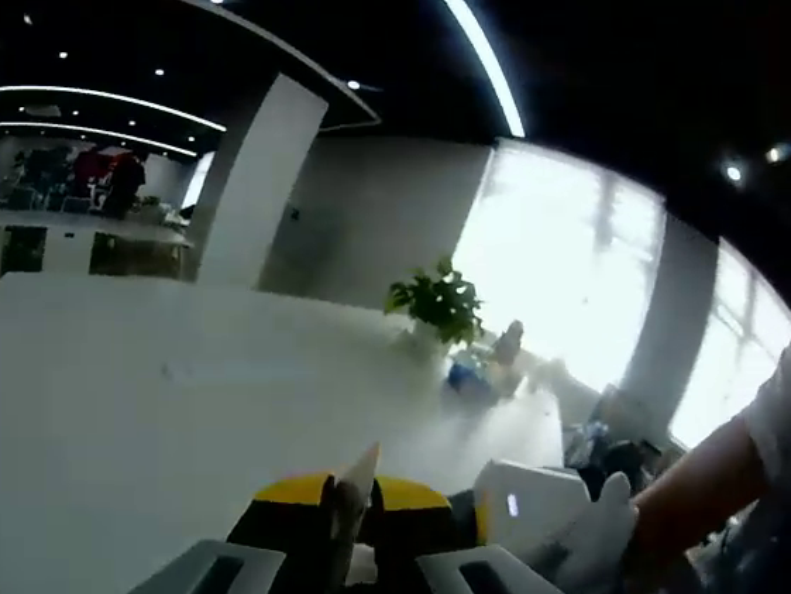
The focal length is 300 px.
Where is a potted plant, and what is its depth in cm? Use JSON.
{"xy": [442, 302], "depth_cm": 101.1}
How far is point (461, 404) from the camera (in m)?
0.744
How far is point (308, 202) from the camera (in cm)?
311.1
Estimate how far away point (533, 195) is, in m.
1.834
